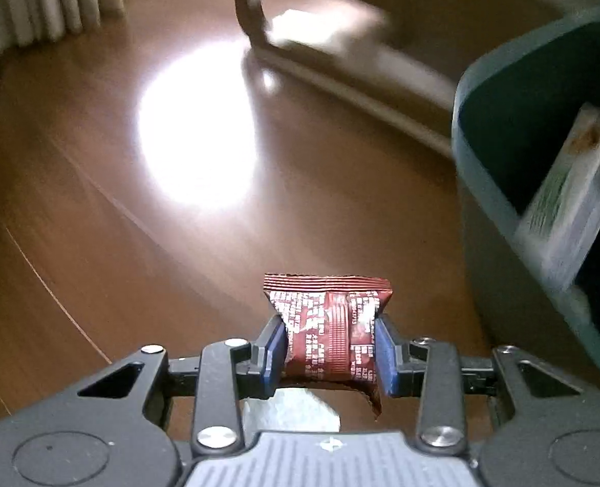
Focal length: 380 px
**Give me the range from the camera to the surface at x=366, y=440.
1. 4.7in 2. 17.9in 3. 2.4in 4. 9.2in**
3.

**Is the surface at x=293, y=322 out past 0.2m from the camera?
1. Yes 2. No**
2.

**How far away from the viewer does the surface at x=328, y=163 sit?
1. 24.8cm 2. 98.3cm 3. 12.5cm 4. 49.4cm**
4.

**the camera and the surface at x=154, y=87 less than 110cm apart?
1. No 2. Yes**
2.

